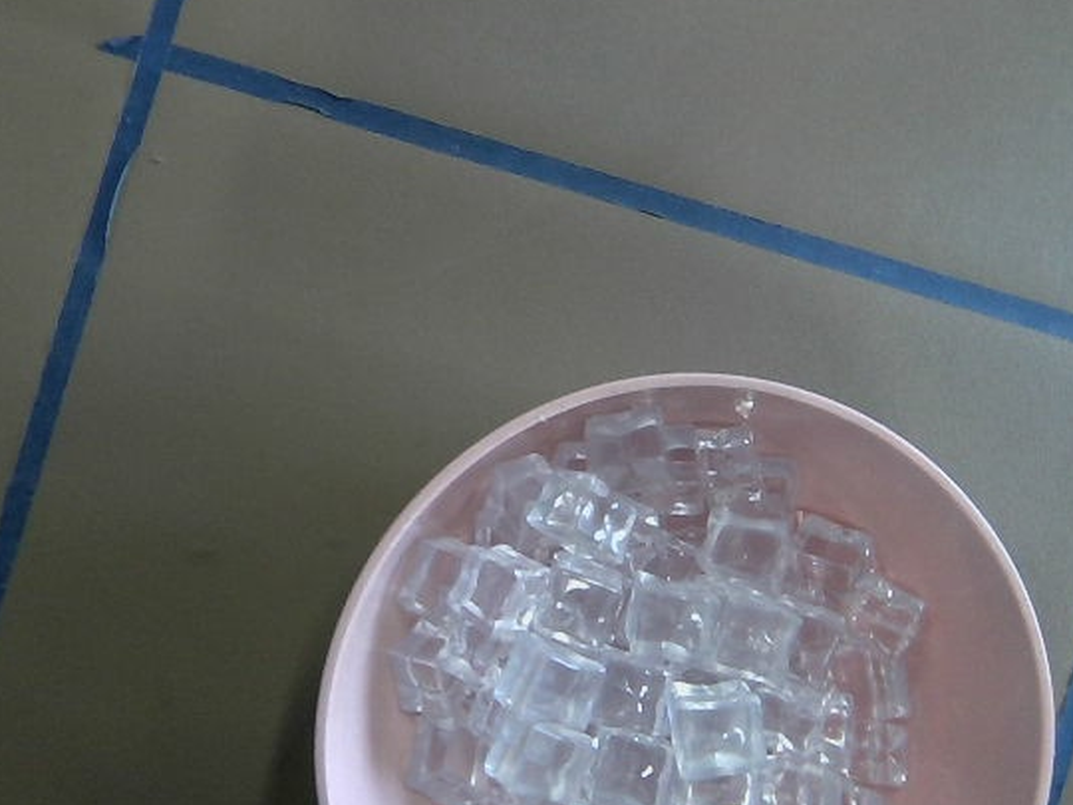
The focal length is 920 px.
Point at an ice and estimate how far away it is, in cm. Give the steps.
Location: (716, 720)
Opposite edges: (712, 685), (721, 776)
Size in pixels = sqrt((721 - 712)^2 + (776 - 685)^2) = 91 px
Physical size: about 2.8 cm
Depth = focal length * physical size / size in pixels = 920 * 2.8 / 91 = 28.3 cm
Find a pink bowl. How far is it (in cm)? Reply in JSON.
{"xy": [982, 728], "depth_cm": 27.2}
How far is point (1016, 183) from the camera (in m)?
0.35
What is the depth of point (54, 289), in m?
0.33
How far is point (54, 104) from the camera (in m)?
0.33
